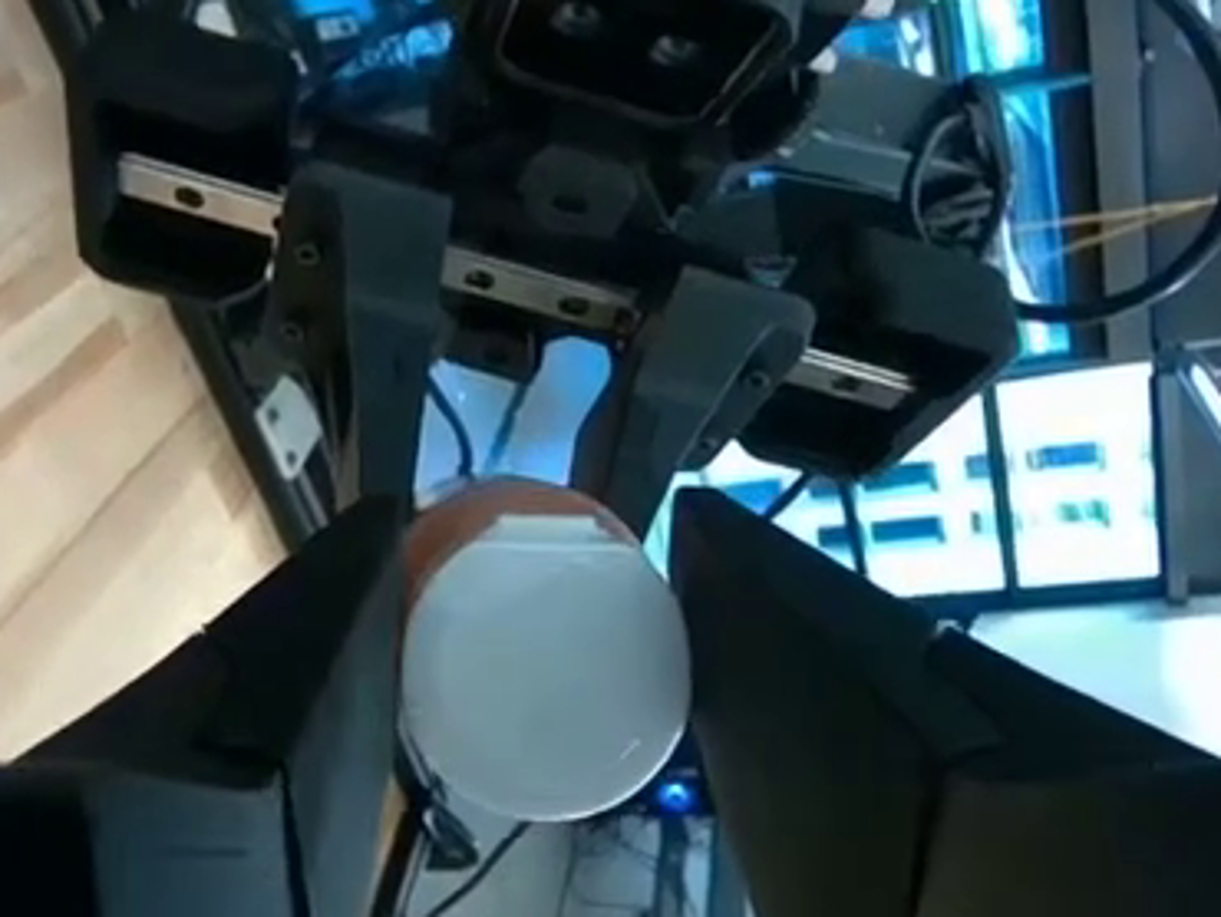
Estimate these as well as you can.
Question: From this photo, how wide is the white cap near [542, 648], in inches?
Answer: 1.0 inches

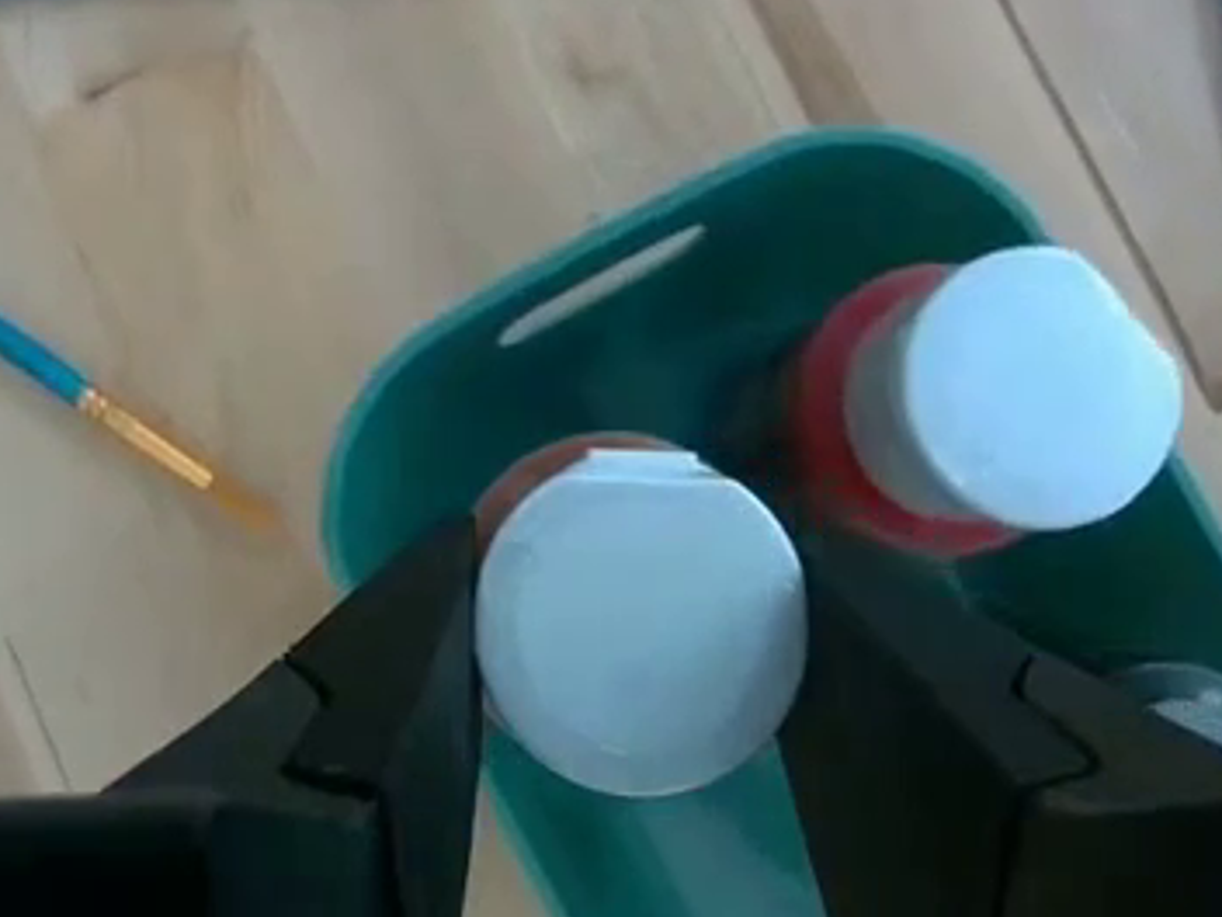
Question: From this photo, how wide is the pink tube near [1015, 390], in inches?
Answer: 1.0 inches

